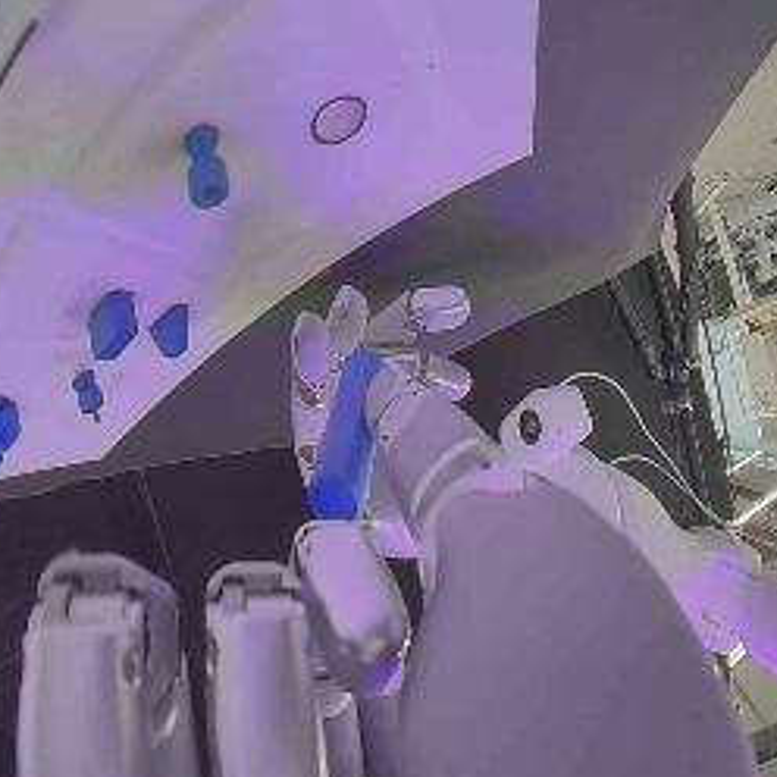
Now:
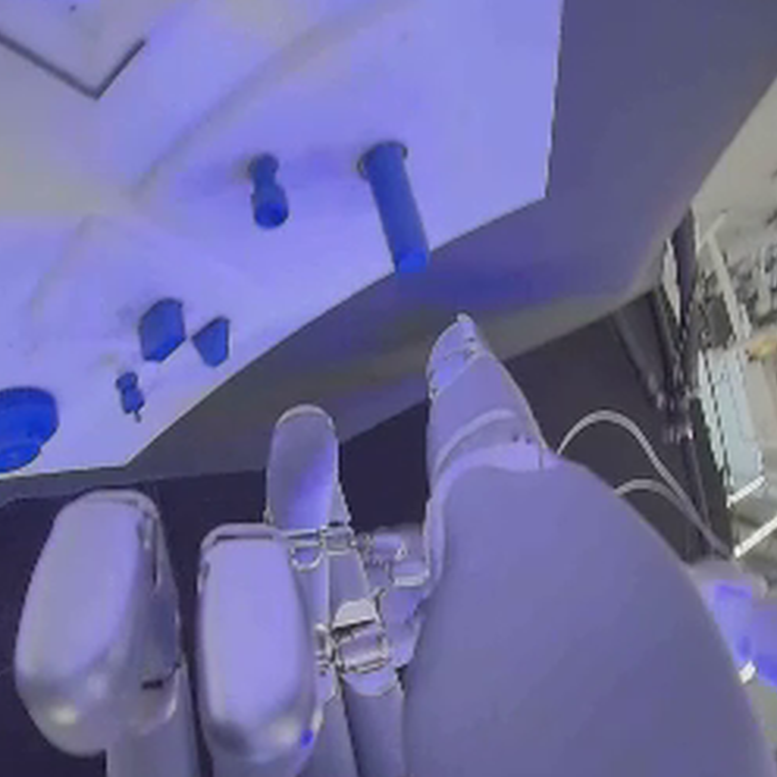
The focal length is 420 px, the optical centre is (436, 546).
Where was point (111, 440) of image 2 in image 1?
[75, 440]
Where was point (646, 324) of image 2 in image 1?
[645, 291]
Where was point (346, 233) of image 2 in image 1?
[305, 203]
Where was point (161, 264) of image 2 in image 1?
[104, 254]
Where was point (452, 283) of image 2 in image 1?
[432, 252]
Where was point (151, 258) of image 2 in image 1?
[92, 249]
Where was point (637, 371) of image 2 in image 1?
[635, 341]
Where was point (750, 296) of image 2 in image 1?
[751, 263]
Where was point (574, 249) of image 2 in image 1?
[567, 213]
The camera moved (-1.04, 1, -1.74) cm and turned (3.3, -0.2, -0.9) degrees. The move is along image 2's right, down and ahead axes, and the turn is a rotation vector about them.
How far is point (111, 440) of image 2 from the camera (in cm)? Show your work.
Match in image 1: (75, 440)
Lens distortion: too large to triangulate
Depth ≈ 26.3 cm
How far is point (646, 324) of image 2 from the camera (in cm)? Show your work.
Match in image 1: (645, 291)
Lens distortion: too large to triangulate
Depth ≈ 64.1 cm
